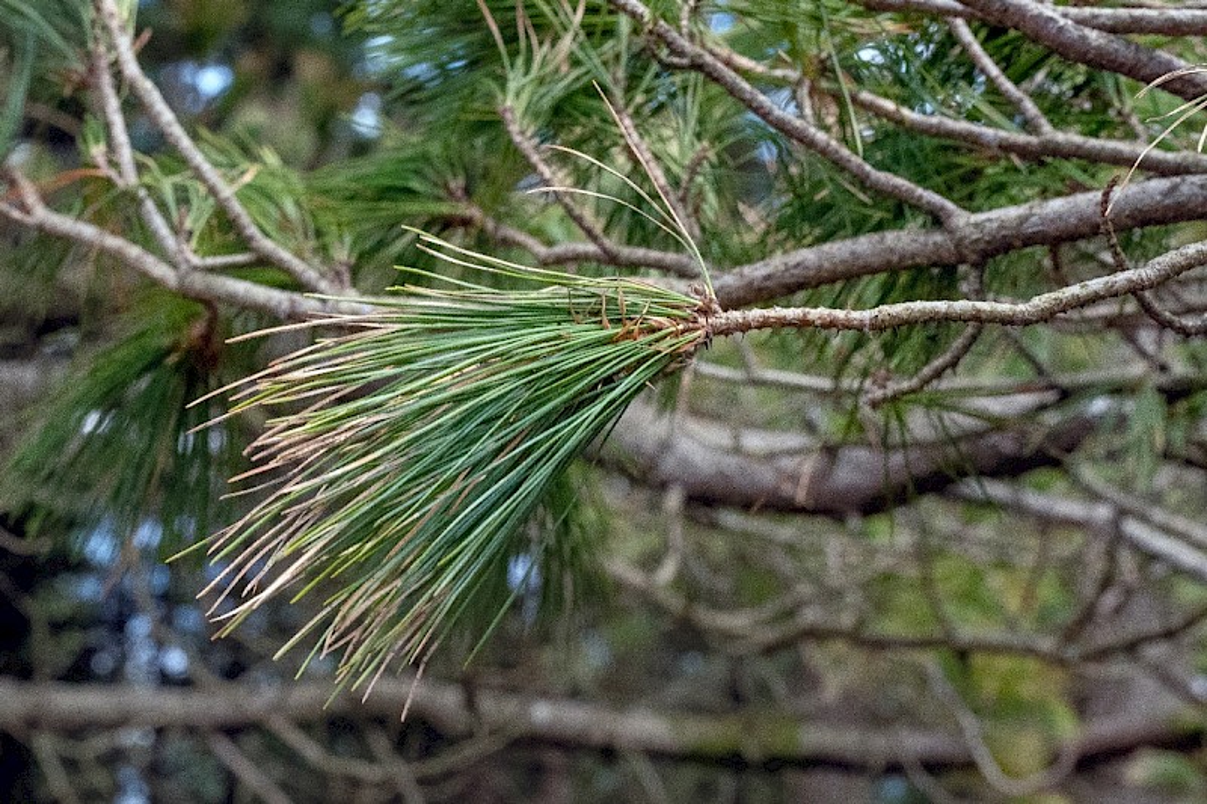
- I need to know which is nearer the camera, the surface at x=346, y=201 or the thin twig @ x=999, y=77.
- the thin twig @ x=999, y=77
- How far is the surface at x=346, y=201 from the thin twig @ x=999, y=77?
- 9.3 inches
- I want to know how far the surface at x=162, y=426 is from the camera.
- 23.2 inches
